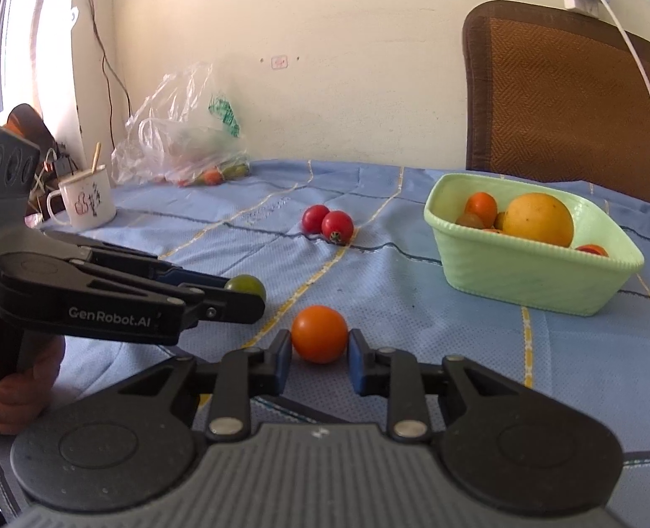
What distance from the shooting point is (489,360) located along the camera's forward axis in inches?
5.86

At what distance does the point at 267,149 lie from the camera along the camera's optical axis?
0.568m

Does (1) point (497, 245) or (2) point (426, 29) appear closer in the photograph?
(1) point (497, 245)

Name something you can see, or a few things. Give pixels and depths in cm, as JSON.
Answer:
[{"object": "green basket", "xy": [512, 267], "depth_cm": 16.7}, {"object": "plastic bag", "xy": [186, 133], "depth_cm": 48.0}, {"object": "orange tomato", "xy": [320, 334], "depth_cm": 13.6}]

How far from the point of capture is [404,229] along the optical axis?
0.969 feet

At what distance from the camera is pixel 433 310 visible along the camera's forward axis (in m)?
0.190

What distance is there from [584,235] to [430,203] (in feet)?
0.581

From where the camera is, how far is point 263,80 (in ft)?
1.628

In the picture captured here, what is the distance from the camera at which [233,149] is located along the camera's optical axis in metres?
0.544

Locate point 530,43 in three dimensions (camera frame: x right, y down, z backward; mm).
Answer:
(273, -289, -265)

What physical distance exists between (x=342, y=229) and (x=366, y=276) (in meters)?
0.060

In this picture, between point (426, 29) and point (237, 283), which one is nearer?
point (237, 283)

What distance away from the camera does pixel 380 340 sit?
0.171 meters

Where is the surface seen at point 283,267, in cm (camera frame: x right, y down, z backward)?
(-3.3, 0.3, -24.8)

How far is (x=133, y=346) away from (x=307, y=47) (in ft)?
1.646

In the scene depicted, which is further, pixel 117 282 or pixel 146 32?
pixel 146 32

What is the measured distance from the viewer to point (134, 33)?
1.773 feet

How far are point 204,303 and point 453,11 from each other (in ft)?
1.582
